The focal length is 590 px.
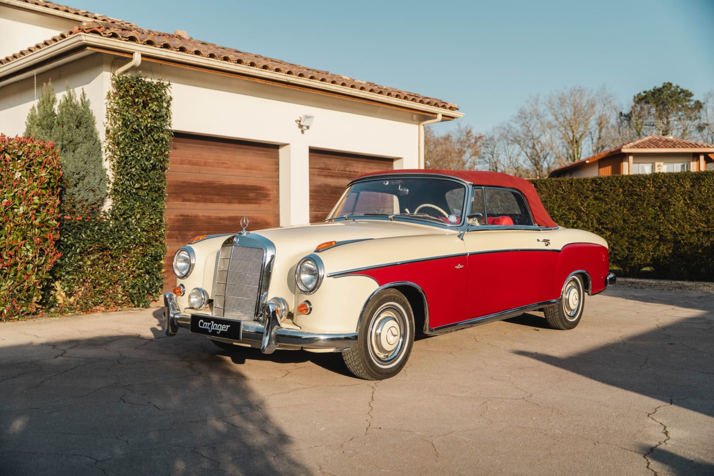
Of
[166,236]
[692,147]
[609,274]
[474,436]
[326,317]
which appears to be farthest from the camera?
[692,147]

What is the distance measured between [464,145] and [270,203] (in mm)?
38204

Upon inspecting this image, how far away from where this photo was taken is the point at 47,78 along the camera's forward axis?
9539 millimetres

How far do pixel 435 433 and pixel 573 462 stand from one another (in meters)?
0.80

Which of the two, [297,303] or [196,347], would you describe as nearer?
[297,303]

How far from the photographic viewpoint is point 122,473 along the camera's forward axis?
295 cm

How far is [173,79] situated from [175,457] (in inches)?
281

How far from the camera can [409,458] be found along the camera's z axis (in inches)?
126

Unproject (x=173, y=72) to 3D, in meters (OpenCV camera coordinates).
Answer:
(-2.81, -2.53, 9.05)

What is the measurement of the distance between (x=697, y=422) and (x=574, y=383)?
1.04m

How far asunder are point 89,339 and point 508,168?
154 feet

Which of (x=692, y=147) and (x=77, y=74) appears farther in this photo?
(x=692, y=147)

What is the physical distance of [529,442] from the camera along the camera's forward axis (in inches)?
136

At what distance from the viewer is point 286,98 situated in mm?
10703

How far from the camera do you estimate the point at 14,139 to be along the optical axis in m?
7.04

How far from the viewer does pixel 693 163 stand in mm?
30203

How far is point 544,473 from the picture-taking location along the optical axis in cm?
302

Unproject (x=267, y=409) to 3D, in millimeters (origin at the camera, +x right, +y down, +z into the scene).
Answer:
(-608, 1161, 4023)

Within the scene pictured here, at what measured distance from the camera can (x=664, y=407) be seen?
4109 millimetres

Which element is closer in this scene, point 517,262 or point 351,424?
point 351,424

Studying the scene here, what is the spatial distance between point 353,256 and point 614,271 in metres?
11.1

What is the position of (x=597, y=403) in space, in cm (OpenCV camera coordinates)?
(171, 117, 421)

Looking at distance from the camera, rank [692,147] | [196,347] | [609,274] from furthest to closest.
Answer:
[692,147] > [609,274] > [196,347]
